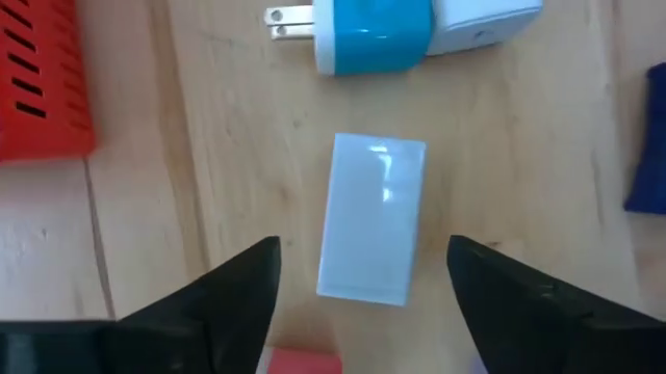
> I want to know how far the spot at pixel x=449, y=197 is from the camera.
About 5.4 in.
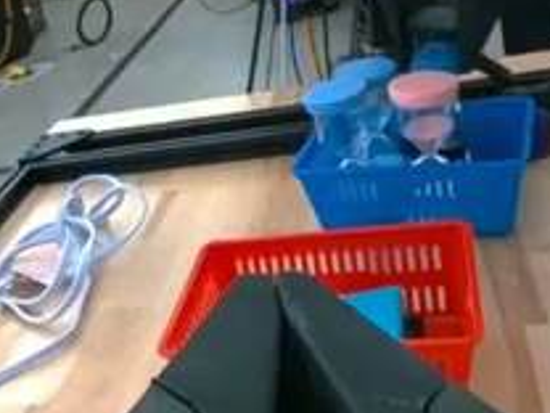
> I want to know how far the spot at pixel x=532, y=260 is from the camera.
About 20.8 in.
